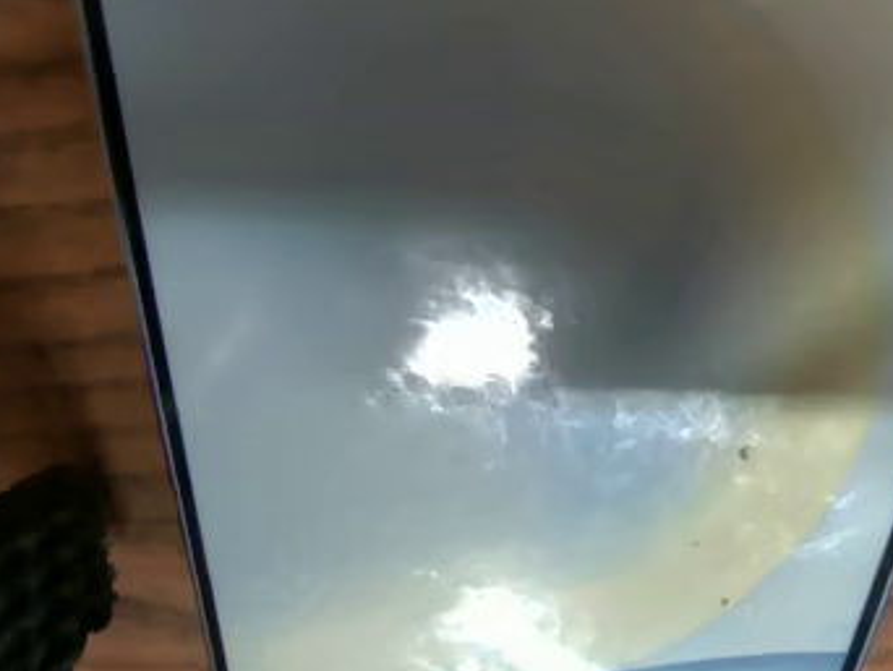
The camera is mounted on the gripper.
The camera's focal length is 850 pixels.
[request] Need the left-right offset of the phone wrt the fingertips. Give it in metres. Answer in a sentence.
[reply] Seen from the wrist camera, the phone is offset from the fingertips by 0.007 m to the right.
[request] Need the vertical delta between the gripper's pointing axis and the phone in end-effector coordinates. Give it in metres. Answer in a sentence.
[reply] On the wrist cam picture, the phone is away from where the fingers aim, vertically, by 0.055 m up.
